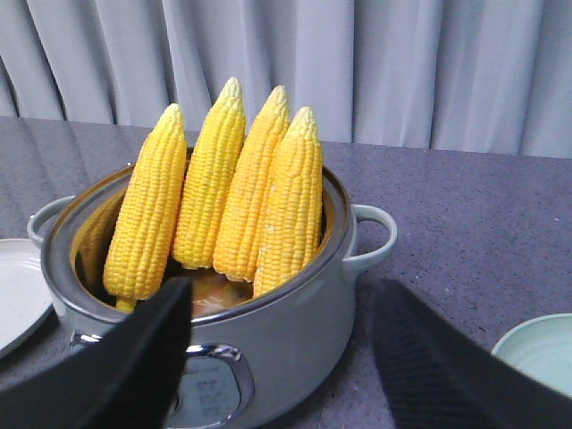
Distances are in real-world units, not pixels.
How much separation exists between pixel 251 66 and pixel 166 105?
0.203 m

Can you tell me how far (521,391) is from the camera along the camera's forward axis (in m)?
0.069

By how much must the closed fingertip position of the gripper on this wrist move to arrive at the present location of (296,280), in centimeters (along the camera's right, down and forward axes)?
(0.7, 2.0, 16.4)

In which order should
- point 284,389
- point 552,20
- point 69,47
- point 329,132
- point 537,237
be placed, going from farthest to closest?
point 69,47, point 329,132, point 552,20, point 537,237, point 284,389

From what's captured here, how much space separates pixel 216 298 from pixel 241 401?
143 mm

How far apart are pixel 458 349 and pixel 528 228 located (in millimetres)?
508

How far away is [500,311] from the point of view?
42.1 cm

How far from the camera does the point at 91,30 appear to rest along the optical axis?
0.793 metres

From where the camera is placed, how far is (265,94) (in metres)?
0.736

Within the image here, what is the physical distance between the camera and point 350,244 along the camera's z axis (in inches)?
12.88

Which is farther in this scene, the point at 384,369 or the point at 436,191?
the point at 436,191

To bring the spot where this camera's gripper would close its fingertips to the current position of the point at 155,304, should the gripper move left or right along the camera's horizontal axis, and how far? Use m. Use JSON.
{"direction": "left", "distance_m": 0.029}

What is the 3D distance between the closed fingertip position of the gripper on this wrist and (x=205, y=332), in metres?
0.156

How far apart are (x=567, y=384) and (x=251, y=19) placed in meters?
0.595

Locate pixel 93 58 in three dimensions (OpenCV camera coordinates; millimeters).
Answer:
(-350, -263, 817)

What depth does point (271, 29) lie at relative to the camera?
687 millimetres

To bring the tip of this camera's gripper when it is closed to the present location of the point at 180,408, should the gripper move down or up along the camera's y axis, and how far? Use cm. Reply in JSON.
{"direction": "down", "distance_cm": 9.8}

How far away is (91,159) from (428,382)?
30.17 inches

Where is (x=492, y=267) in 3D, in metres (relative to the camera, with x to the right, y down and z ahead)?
(0.218, 0.069, 0.471)

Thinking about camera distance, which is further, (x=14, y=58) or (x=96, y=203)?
(x=14, y=58)

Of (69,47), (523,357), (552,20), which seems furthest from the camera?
(69,47)

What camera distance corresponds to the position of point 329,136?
29.61 inches

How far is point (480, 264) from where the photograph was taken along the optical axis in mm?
476

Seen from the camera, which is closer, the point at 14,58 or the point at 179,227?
the point at 179,227

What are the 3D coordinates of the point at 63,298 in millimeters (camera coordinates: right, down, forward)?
(-140, 61, 283)

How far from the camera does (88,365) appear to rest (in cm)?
7.5

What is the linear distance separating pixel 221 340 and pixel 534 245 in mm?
391
